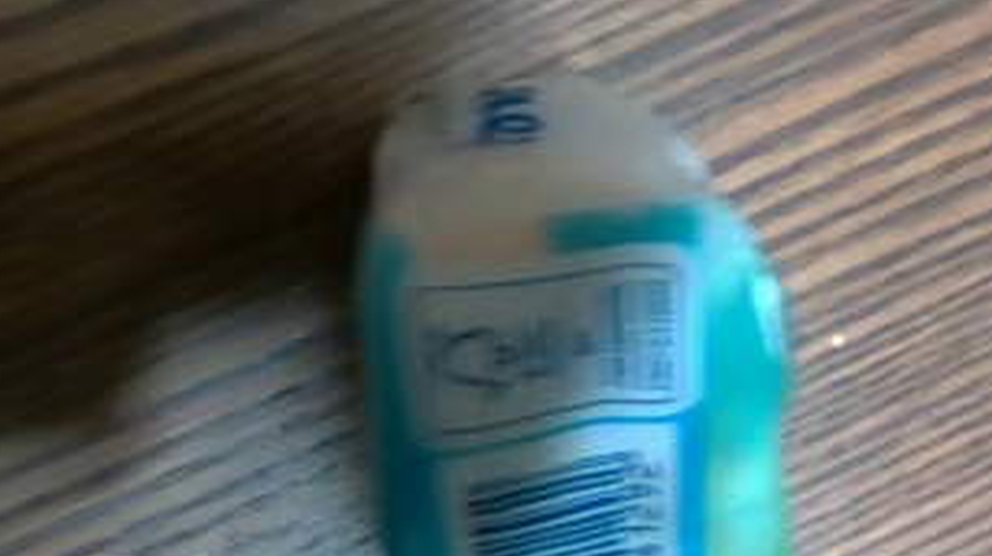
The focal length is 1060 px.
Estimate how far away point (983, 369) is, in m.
0.137
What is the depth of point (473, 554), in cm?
7.4
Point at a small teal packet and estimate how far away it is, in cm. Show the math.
Position in the image: (574, 326)
Edge pixels: (377, 458), (777, 453)
Span in pixels = sqrt((777 - 377)**2 + (458 - 453)**2) = 400 px
Real span ~ 2.8 cm
Depth = focal length * real span / span in pixels = 1060 * 2.8 / 400 = 7.4 cm
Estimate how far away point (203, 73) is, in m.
0.106
